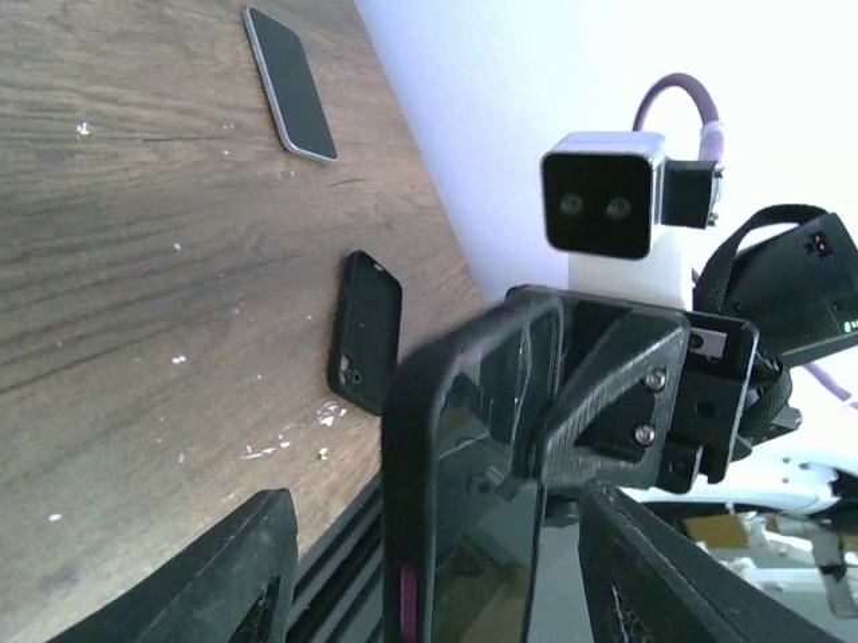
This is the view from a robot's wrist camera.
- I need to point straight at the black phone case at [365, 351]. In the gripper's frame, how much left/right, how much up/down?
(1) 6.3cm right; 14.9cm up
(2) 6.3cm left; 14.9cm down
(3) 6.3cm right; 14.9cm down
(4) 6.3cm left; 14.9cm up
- (2)
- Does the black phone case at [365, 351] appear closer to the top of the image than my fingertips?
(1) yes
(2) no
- (1)
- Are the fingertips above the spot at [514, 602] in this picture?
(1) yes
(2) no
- (1)
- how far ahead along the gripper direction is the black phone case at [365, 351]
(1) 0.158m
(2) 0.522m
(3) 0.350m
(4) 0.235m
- (3)
